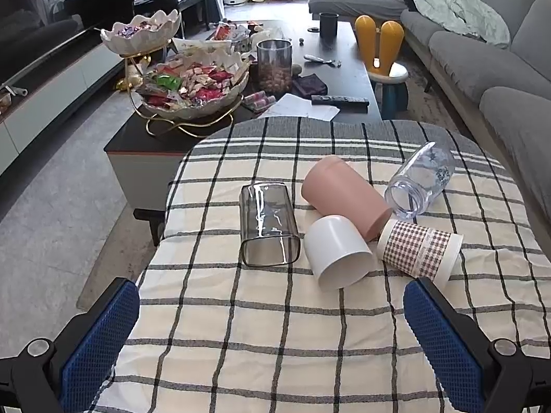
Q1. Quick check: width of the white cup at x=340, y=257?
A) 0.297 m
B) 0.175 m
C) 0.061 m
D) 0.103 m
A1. C

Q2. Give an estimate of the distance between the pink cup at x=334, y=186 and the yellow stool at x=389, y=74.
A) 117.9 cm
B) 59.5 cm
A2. A

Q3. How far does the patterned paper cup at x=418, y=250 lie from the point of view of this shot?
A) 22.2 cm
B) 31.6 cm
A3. B

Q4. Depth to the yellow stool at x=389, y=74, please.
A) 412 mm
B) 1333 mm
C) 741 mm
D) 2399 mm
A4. B

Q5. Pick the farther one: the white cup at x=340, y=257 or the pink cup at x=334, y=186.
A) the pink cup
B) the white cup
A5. A

